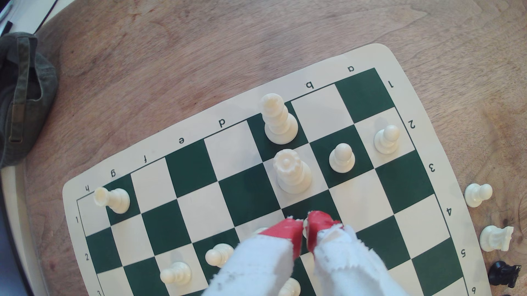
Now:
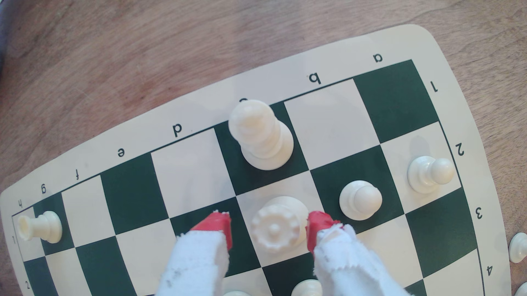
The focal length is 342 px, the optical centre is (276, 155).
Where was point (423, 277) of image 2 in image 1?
[394, 213]
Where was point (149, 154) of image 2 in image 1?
[202, 140]
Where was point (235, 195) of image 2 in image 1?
[262, 161]
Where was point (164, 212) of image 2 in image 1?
[214, 178]
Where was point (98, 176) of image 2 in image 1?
[163, 158]
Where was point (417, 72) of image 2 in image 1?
[378, 75]
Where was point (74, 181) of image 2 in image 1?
[142, 164]
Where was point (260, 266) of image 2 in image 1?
[280, 208]
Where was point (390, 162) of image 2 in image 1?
[361, 135]
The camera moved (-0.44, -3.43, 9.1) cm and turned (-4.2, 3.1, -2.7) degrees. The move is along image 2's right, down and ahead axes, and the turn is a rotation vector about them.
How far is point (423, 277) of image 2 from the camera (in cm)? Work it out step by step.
Same point in image 1: (394, 213)
Lens distortion: too large to triangulate
Estimated depth ≈ 14.8 cm
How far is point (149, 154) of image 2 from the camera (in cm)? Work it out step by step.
Same point in image 1: (202, 140)
Lens distortion: too large to triangulate
Estimated depth ≈ 17.0 cm
